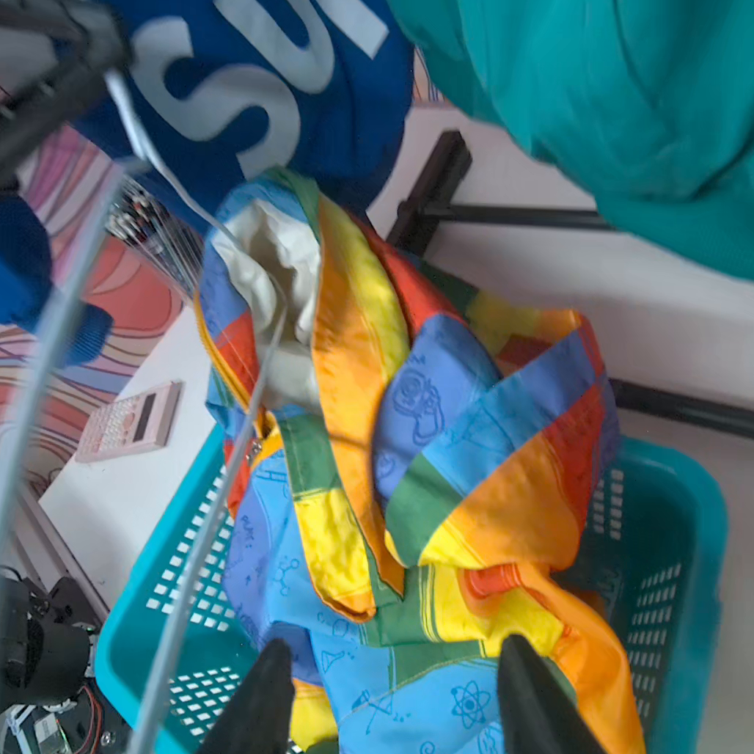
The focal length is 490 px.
1. Forward distance along the gripper's axis, fingertips to the teal jacket?
1) 1.7 inches
2) 1.0 inches
3) 4.3 inches
4) 2.7 inches
3
2. Which way should the end effector shift to line up with the teal jacket, left or right?
1) left
2) right
2
3. In the robot's wrist image, does the tool tip move up or down to aim at the teal jacket?
1) down
2) up
2
